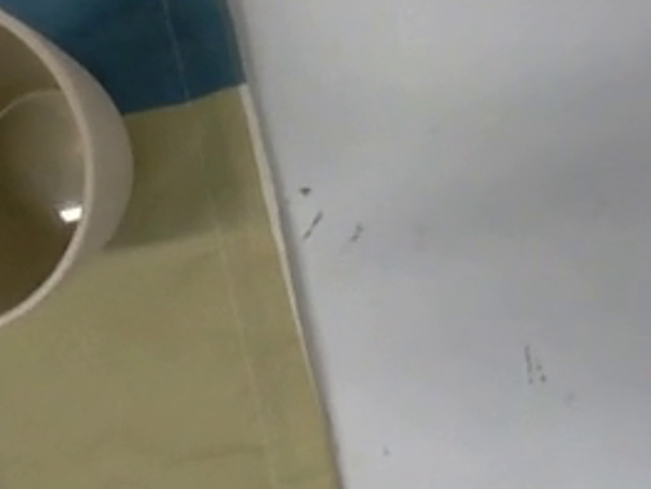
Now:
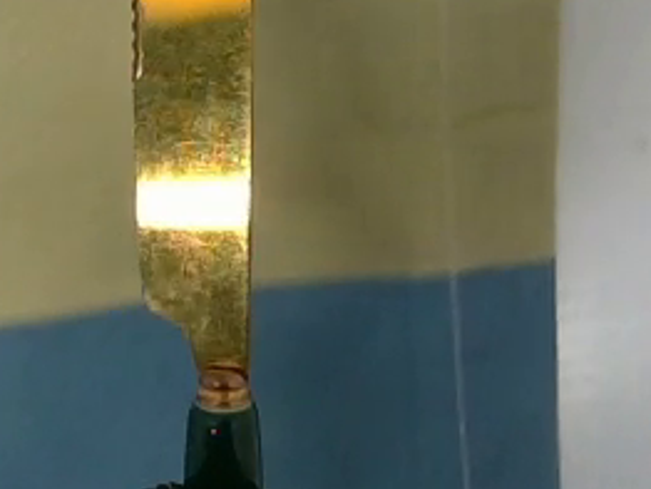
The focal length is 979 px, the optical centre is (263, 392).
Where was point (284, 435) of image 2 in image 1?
out of view
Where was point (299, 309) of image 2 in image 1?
out of view
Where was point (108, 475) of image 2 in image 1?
out of view
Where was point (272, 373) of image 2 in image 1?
out of view
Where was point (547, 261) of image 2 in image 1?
out of view
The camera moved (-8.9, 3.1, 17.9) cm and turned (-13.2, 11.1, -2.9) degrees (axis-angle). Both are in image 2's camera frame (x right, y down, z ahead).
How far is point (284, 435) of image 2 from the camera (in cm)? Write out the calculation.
In image 1: out of view, so can't triangulate
Depth ~ 19.8 cm
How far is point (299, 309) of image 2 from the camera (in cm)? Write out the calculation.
In image 1: out of view, so can't triangulate
Depth ~ 18.6 cm
